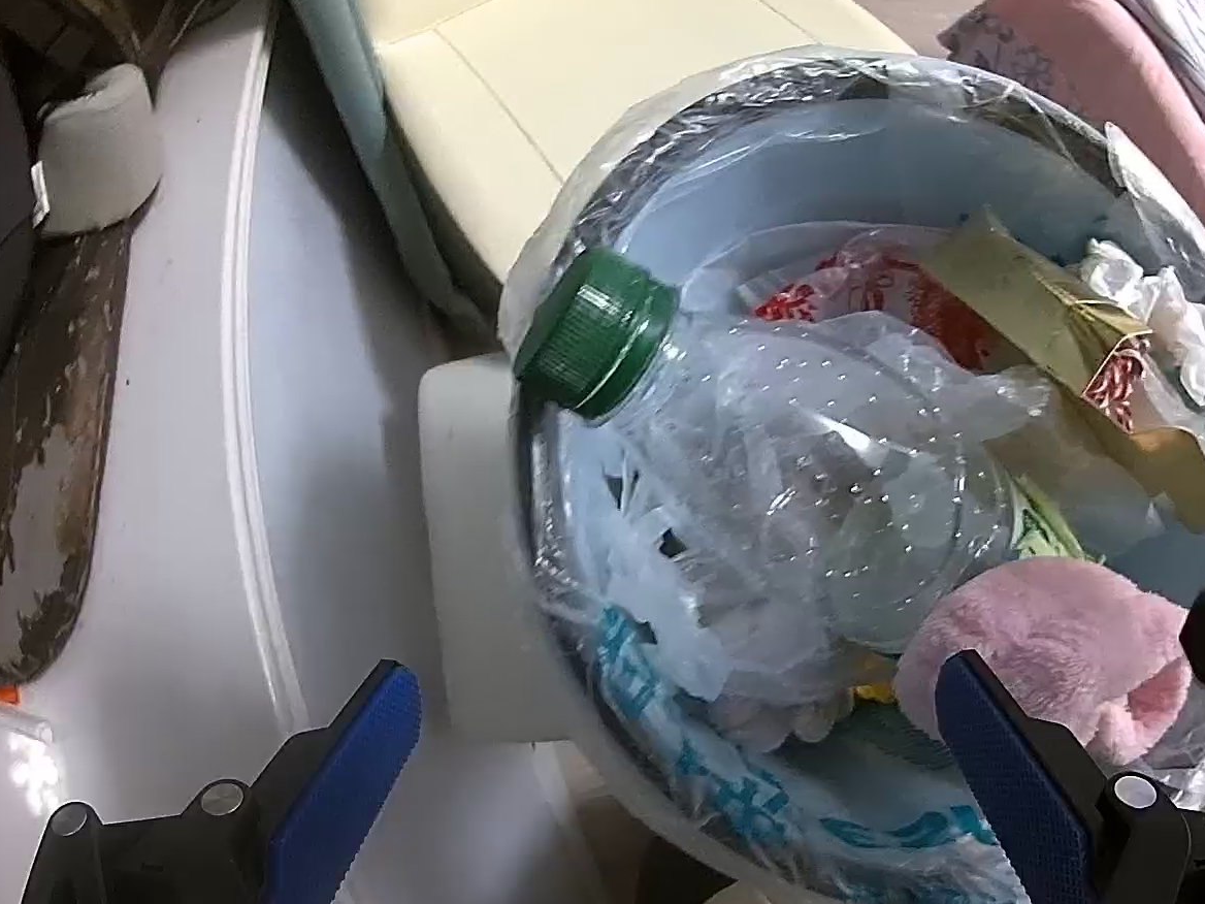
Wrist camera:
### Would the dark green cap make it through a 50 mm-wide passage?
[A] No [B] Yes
[B] Yes

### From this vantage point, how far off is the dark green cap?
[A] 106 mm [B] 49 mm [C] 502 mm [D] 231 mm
[A] 106 mm

